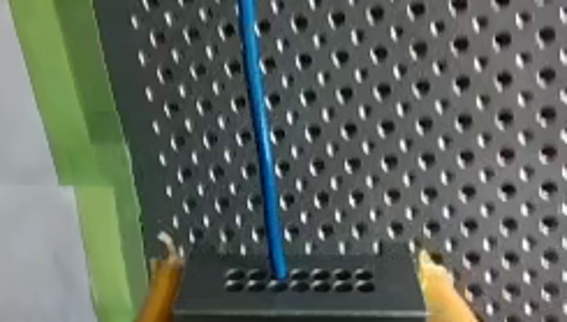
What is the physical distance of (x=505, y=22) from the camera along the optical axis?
342 mm

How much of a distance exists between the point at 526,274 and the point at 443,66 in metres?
0.126

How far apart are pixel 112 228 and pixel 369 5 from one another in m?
0.206

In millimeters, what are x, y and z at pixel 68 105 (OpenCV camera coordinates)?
(-126, -32, 411)

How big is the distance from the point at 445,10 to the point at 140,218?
0.216 meters

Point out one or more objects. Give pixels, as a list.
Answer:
- blue cable (258, 84)
- black connector (302, 299)

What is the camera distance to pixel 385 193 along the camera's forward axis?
0.384 m

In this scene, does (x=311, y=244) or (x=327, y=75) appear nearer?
(x=327, y=75)

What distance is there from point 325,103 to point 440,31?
0.229 ft

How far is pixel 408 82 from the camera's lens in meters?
0.362

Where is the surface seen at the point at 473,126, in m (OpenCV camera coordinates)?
(0.098, -0.018, 0.361)

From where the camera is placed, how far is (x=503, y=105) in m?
0.354

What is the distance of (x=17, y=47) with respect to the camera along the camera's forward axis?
1.337 feet

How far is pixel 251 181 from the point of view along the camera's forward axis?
400 millimetres

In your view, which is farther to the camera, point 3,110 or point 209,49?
point 3,110

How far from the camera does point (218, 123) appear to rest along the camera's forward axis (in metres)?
0.394

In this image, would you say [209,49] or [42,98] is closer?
[209,49]

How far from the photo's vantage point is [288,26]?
36.7 centimetres
